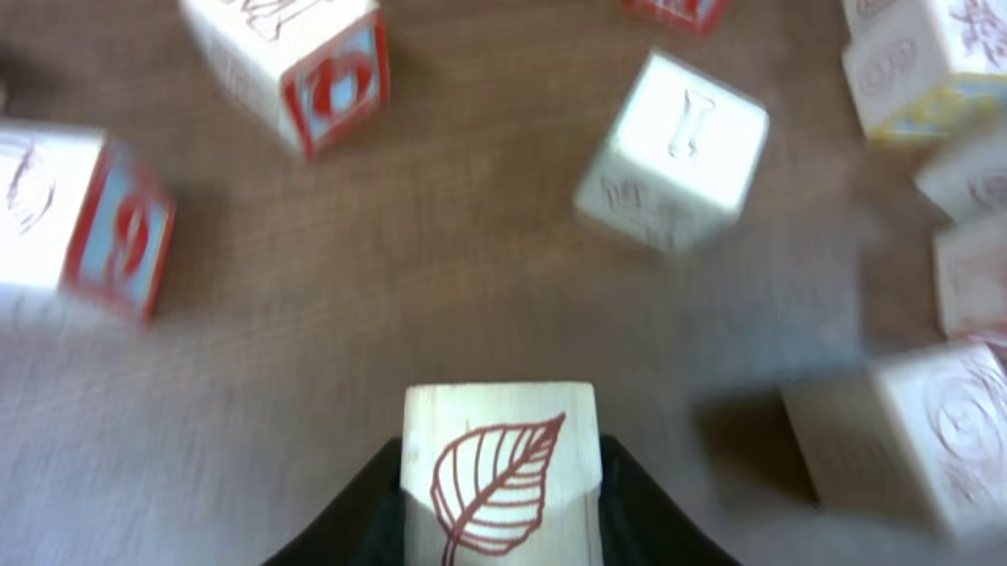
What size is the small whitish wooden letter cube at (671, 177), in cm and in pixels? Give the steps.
Actual span ≈ 4.0 cm
Edge pixels: (639, 239), (721, 85)
Span in pixels = sqrt((721 - 639)^2 + (239 - 85)^2) = 174 px
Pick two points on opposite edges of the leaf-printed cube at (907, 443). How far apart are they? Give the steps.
Actual span ≈ 3.2 cm
Edge pixels: (887, 360), (930, 532)
Span in pixels = sqrt((930 - 887)^2 + (532 - 360)^2) = 177 px
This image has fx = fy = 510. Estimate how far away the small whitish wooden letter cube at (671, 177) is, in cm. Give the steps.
Distance from the camera = focal length * actual span / span in pixels = 510 * 4.0 / 174 = 11.7 cm
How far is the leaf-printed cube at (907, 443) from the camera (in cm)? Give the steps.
Distance from the camera = focal length * actual span / span in pixels = 510 * 3.2 / 177 = 9.2 cm
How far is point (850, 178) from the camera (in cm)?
15.4
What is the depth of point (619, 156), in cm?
10.9
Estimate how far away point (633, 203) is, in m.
0.12
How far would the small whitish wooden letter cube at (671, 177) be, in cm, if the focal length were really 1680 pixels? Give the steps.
Distance from the camera = focal length * actual span / span in pixels = 1680 * 4.0 / 174 = 38.6 cm
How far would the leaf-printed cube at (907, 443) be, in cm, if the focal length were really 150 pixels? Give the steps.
Distance from the camera = focal length * actual span / span in pixels = 150 * 3.2 / 177 = 2.7 cm
